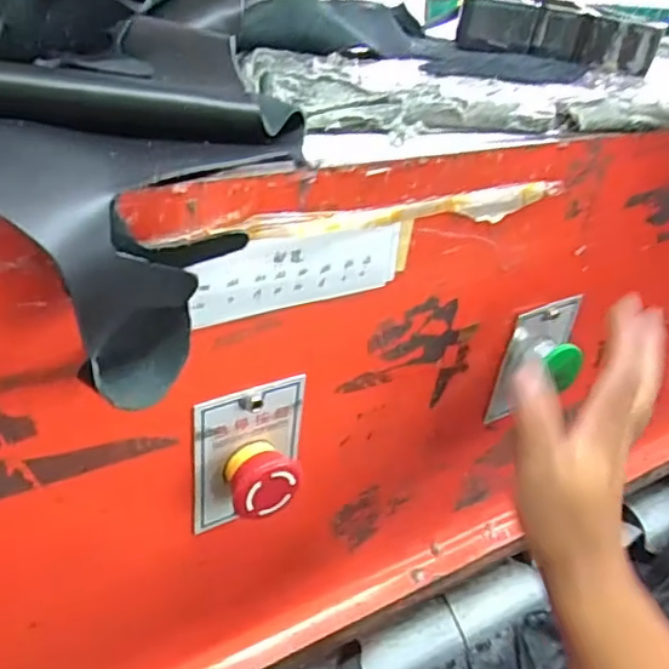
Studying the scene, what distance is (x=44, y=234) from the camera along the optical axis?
210 millimetres

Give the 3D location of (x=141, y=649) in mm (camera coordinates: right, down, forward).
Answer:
(-115, 186, 406)

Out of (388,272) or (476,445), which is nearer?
(388,272)

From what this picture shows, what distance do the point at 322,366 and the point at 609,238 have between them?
0.675 ft

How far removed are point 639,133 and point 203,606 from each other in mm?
380

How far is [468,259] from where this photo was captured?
36.8cm

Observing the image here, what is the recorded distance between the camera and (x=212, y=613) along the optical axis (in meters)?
0.434

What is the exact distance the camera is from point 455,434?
0.457m

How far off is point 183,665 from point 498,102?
0.384m

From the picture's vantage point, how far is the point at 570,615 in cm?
36.4

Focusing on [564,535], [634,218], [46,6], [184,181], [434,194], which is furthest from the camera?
[634,218]

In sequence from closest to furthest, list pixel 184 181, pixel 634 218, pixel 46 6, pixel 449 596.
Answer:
pixel 184 181
pixel 46 6
pixel 634 218
pixel 449 596

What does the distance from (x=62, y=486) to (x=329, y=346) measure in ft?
0.460

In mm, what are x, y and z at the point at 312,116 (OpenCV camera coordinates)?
(-11, -104, 325)

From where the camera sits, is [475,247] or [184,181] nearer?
[184,181]

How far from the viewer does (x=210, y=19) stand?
0.374 metres

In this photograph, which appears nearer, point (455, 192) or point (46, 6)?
point (46, 6)

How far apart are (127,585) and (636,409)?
0.965 ft

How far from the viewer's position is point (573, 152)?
36.3 cm

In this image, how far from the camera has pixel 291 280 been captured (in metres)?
0.306

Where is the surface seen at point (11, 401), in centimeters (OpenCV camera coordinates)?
(-12.5, 2.6, 26.5)

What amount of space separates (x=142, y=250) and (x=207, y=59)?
0.118 meters

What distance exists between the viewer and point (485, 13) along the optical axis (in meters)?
0.434
